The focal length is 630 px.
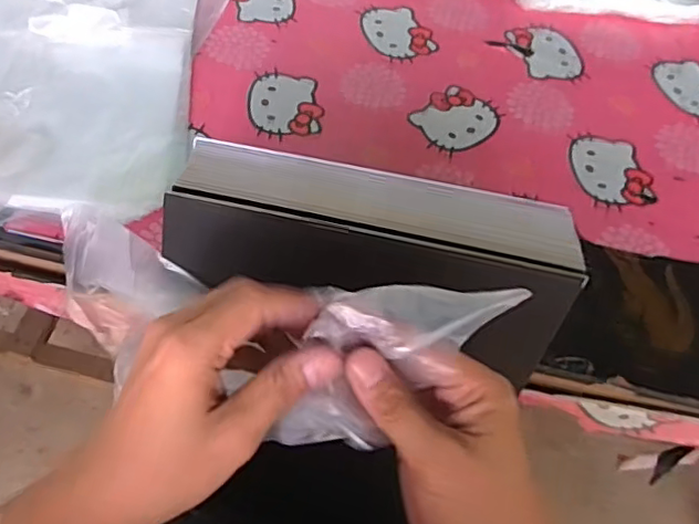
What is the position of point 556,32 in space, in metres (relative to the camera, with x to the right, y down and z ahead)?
(0.231, -0.263, 0.723)

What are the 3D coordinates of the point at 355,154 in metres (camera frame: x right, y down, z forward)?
(0.004, -0.105, 0.599)

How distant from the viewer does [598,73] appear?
2.313 feet

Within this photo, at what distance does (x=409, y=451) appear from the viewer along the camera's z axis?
0.970ft

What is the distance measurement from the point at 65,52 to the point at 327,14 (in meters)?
0.291

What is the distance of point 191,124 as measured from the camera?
585mm

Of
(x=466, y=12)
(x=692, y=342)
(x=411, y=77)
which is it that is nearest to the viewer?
(x=692, y=342)

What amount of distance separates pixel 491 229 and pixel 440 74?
0.315 m

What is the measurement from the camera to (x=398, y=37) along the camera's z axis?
2.245ft

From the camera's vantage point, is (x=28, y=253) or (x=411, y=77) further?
(x=411, y=77)

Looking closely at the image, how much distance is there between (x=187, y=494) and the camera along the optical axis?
278mm

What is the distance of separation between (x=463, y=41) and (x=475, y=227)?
371 mm

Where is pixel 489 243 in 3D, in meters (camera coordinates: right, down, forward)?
(0.084, -0.014, 0.405)

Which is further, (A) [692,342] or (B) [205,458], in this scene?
(A) [692,342]

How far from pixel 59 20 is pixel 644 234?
0.592 metres

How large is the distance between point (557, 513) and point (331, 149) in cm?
112.3

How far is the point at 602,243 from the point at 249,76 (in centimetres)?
37.0

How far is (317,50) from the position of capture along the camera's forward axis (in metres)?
0.659

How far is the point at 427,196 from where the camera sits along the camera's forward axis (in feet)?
1.359

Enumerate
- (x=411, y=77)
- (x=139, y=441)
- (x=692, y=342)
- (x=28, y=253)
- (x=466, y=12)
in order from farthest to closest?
(x=466, y=12)
(x=411, y=77)
(x=692, y=342)
(x=28, y=253)
(x=139, y=441)

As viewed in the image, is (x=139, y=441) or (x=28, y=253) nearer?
(x=139, y=441)

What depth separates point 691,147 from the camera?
0.673 metres

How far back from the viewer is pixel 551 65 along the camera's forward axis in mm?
697
